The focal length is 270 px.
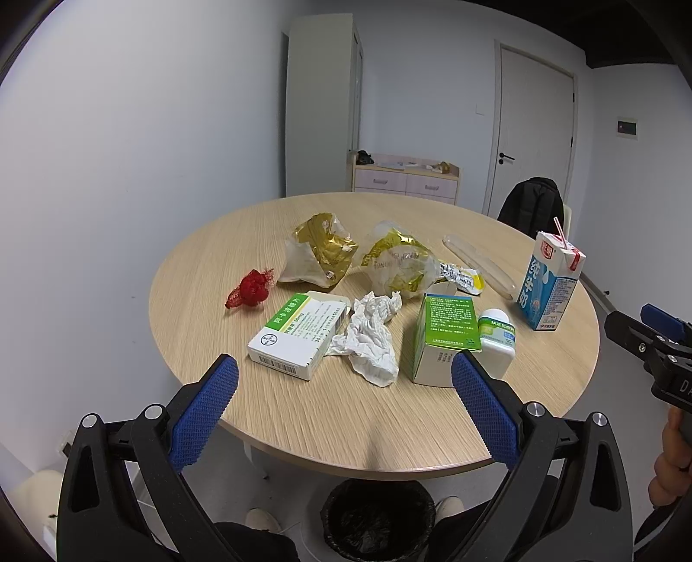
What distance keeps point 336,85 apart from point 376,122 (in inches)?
36.19

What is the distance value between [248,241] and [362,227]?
0.232 metres

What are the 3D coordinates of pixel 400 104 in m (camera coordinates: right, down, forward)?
(0.496, -1.547, 1.883)

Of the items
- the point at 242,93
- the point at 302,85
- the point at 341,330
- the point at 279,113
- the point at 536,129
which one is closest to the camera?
the point at 341,330

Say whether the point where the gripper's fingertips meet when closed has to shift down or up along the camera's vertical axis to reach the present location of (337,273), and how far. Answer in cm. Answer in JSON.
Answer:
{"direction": "up", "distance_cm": 4.8}

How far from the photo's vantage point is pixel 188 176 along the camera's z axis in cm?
77.1

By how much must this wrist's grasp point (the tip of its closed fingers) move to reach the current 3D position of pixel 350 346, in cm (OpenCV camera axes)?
(0.6, 2.1, 10.1)

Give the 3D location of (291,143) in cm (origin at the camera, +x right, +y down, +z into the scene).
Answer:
(-30.6, -83.0, 140.1)

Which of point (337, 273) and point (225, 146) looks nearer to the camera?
point (337, 273)

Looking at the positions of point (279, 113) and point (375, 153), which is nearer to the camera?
point (279, 113)

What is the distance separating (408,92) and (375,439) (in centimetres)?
247.2

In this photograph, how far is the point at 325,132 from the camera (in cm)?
134.6

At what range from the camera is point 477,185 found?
2.114 m

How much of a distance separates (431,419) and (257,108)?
57.48 inches

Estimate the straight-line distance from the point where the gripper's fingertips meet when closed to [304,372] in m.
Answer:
0.088

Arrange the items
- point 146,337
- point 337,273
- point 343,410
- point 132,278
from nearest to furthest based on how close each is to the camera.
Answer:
point 343,410, point 337,273, point 132,278, point 146,337

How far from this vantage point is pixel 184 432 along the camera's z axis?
0.208 ft

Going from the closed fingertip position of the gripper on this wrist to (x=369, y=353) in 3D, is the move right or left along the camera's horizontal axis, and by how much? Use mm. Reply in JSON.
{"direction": "right", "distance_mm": 21}

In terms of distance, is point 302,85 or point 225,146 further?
point 302,85

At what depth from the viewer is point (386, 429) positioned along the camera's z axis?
17.1cm

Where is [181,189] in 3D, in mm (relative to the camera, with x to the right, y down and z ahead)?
(-558, -323, 757)

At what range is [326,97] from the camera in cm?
123.7

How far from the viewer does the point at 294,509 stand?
23.26 inches

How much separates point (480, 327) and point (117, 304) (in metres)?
0.829

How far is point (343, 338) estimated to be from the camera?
24.6 cm

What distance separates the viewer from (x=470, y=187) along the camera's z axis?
2.141m

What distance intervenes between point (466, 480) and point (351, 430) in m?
0.861
